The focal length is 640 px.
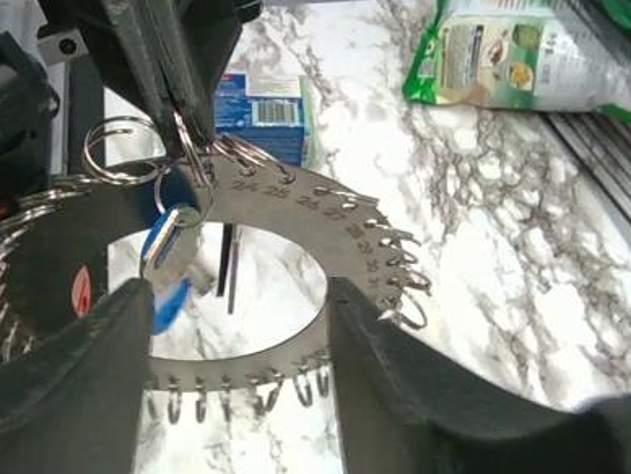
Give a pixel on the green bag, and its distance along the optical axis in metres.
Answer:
(521,61), 0.613 metres

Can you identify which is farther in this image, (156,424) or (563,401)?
(563,401)

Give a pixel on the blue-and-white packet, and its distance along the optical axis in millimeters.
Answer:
(264, 111), 546 millimeters

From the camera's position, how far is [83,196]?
168 millimetres

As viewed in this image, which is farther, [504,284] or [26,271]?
[504,284]

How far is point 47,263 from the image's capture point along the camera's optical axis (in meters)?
0.179

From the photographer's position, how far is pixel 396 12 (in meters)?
0.765

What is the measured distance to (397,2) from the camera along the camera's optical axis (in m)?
0.777

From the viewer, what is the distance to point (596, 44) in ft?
1.939

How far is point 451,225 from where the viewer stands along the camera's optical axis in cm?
57.6

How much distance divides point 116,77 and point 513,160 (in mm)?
503

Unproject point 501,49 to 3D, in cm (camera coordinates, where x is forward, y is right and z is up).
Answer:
(61.9, 17.7, 18.0)

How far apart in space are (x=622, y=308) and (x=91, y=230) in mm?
482

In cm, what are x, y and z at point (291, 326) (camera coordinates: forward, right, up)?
(50.0, -1.9, -6.9)

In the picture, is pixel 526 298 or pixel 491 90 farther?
pixel 491 90

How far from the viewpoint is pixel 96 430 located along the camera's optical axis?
0.324 ft

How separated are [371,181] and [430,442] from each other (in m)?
0.542

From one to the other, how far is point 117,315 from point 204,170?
5.7cm

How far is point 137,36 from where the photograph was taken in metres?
0.152

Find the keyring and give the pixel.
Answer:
[308, 219]
